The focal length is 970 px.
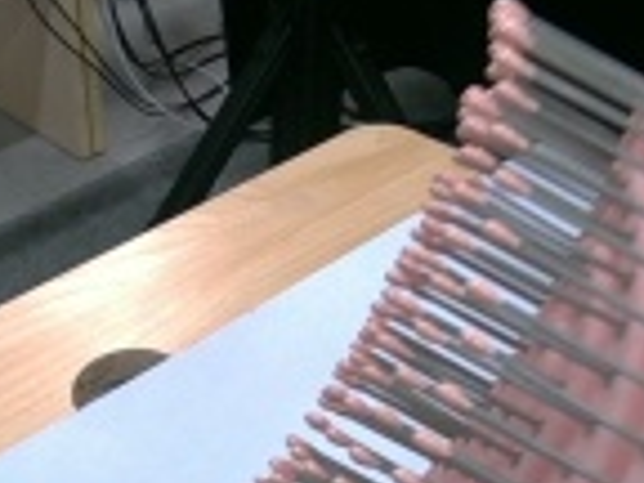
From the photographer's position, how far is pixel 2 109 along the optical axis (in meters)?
1.828

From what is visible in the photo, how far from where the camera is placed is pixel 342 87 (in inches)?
58.59

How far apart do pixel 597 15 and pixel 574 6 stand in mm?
37

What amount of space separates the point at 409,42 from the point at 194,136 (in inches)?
15.80

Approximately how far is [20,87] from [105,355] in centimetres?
144.5

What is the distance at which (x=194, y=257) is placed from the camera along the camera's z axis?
46.7 centimetres

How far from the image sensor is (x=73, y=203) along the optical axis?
158.4cm

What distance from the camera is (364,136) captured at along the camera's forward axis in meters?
0.571

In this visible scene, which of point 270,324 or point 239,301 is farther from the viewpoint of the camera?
point 239,301

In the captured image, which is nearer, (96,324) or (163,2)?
(96,324)

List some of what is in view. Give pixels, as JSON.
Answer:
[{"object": "brush", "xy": [494, 462]}]

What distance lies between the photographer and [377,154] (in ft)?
1.810

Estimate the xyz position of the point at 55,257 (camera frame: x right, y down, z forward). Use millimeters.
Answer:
(-411, 23, 1463)

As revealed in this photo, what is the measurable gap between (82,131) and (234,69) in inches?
12.67

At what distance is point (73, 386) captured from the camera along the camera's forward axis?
1.282 feet

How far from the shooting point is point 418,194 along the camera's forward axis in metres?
0.519

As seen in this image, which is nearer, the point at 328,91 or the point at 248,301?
the point at 248,301

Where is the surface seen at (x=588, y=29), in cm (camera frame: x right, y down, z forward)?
(34.2, -27.8, 140.6)
